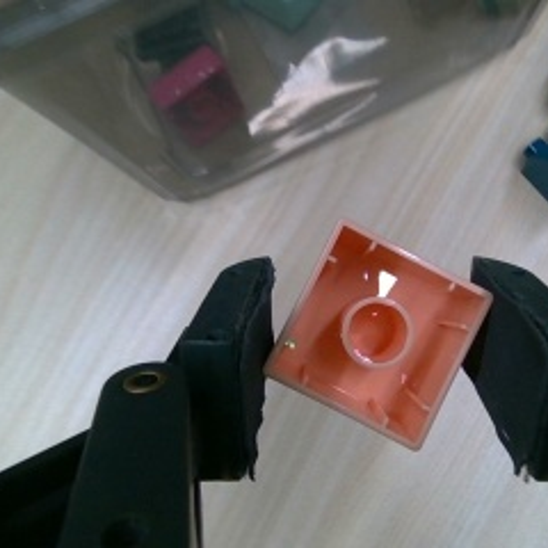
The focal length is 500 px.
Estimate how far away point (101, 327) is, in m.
0.215
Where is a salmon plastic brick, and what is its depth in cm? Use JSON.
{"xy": [373, 341], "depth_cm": 9.6}
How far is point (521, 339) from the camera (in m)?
0.081
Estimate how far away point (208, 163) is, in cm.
20.0
